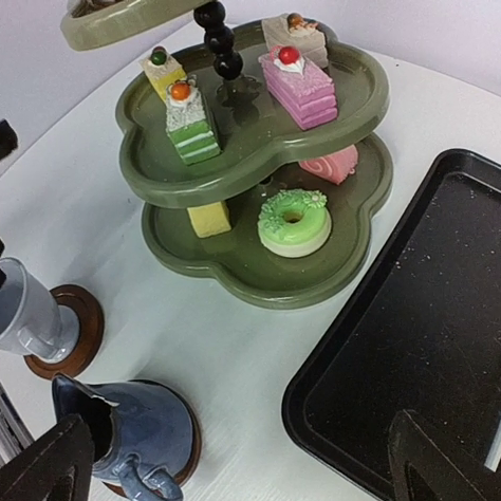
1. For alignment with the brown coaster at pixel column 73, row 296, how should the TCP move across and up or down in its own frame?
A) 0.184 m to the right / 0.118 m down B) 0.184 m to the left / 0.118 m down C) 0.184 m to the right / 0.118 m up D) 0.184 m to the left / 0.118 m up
B) 0.184 m to the left / 0.118 m down
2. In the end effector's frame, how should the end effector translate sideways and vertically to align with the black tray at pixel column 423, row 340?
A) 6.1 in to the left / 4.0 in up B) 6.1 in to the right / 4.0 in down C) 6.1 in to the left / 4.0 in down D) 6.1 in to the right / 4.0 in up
B) 6.1 in to the right / 4.0 in down
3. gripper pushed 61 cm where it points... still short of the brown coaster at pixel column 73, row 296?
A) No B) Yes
A) No
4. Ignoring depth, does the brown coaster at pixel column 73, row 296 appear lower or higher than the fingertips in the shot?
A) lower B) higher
B) higher
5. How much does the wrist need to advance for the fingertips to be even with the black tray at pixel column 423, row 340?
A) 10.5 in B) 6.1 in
B) 6.1 in
